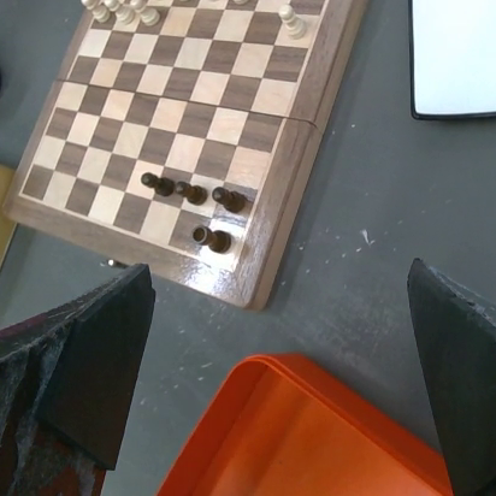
Q1. Estimate the left/right move needed to align the gripper with the board seen at [206, 98].
A1. 6.7 centimetres to the left.

Q2. Give me the fingertip distance to the orange tray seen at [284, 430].
A2. 21.6 centimetres.

Q3. What is the distance between the camera and the board seen at [206, 98]?
A3. 38.9 centimetres.

